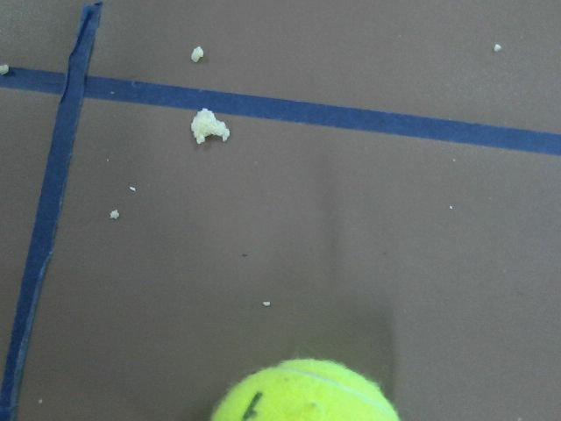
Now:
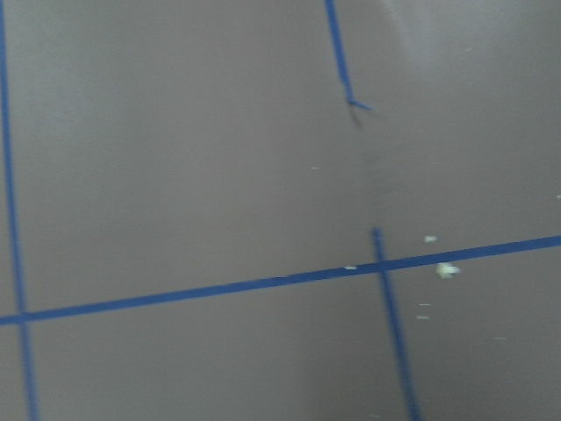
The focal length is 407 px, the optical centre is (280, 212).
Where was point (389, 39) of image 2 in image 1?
out of view
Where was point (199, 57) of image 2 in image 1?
out of view
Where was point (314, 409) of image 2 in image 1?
out of view
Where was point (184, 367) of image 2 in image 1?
out of view
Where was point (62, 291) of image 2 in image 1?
out of view
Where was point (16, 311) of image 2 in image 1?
out of view
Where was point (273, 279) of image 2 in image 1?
out of view
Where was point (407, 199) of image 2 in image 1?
out of view
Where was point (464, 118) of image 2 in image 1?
out of view
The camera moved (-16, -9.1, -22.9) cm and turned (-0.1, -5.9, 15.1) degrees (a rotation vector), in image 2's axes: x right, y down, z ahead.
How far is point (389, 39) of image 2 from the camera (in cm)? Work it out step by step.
Match in image 1: out of view, so can't triangulate
Estimated depth ≈ 44.0 cm
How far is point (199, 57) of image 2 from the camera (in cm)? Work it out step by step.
Match in image 1: out of view, so can't triangulate
Estimated depth ≈ 46.1 cm
